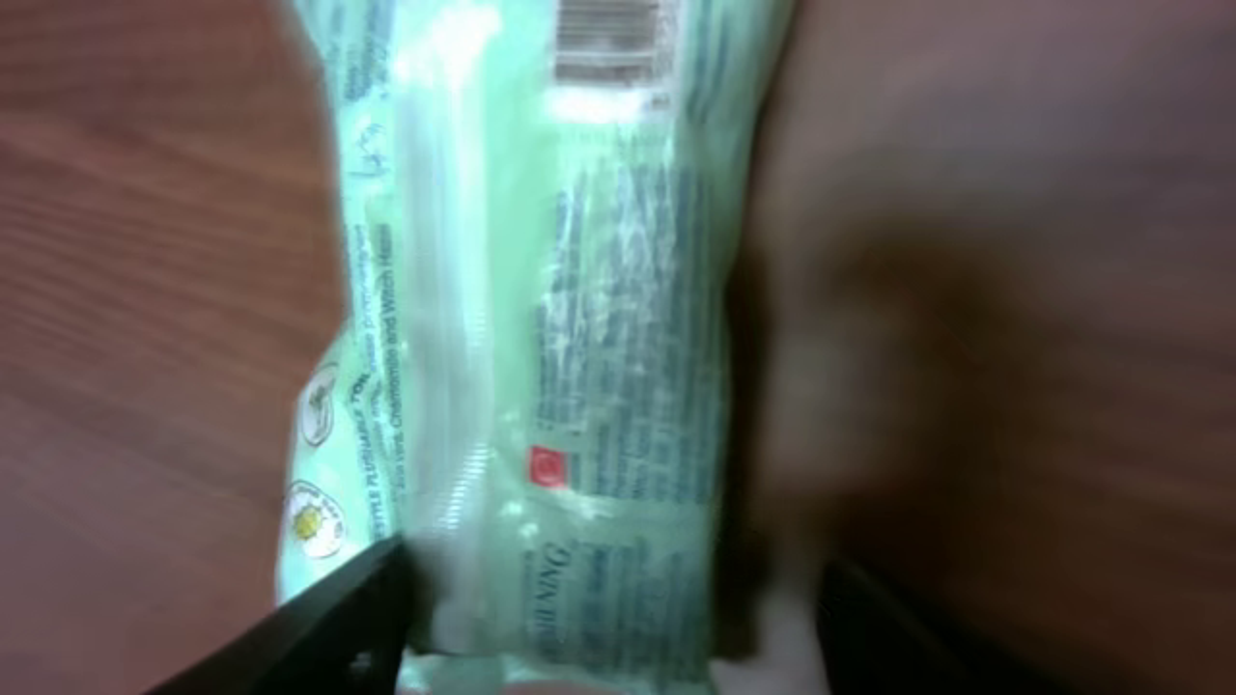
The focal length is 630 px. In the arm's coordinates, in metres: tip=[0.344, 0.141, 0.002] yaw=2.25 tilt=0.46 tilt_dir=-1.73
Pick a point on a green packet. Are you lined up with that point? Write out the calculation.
Green packet: at (512, 408)
Spot straight below the gripper: (611, 574)
Error right in the image ≈ -0.009 m
Error up in the image ≈ 0.028 m
Image right, in the arm's axes = (cos(yaw), sin(yaw)) = (cos(2.25), sin(2.25)) = (-0.628, 0.778)
Image up, in the arm's axes = (-sin(yaw), cos(yaw)) = (-0.778, -0.628)
Move = error right × image right + error up × image up = -0.009 × (-0.628, 0.778) + 0.028 × (-0.778, -0.628) = (-0.016, -0.025) m
Target = tip + move = (0.344, 0.141) + (-0.016, -0.025) = (0.328, 0.116) m
Length of the move = √((-0.016)² + (-0.025)²) = 0.030 m
Lined up (within 0.02 m)? 0.030 ≥ 0.02, so no
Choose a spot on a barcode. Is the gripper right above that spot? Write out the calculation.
Barcode: at (615, 49)
Spot straight below the gripper: (611, 574)
Error right in the image ≈ 0.004 m
Error up in the image ≈ 0.072 m
Image right, in the arm's axes = (cos(yaw), sin(yaw)) = (cos(2.25), sin(2.25)) = (-0.628, 0.778)
Image up, in the arm's axes = (-sin(yaw), cos(yaw)) = (-0.778, -0.628)
Move = error right × image right + error up × image up = 0.004 × (-0.628, 0.778) + 0.072 × (-0.778, -0.628) = (-0.059, -0.042) m
Target = tip + move = (0.344, 0.141) + (-0.059, -0.042) = (0.285, 0.099) m
Length of the move = √((-0.059)² + (-0.042)²) = 0.072 m
Lined up (within 0.02 m)? 0.072 ≥ 0.02, so no
